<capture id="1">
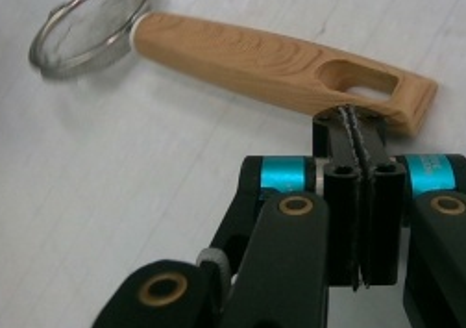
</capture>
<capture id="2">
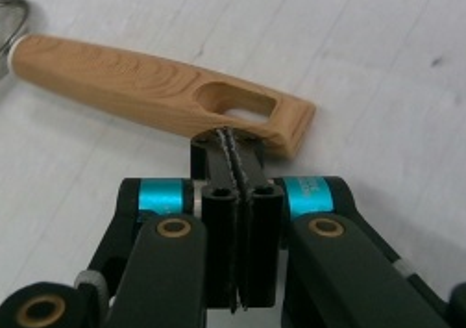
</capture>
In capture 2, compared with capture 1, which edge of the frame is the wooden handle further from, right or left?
right
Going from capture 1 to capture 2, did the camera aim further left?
no
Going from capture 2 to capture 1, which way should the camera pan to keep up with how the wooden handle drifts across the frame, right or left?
right
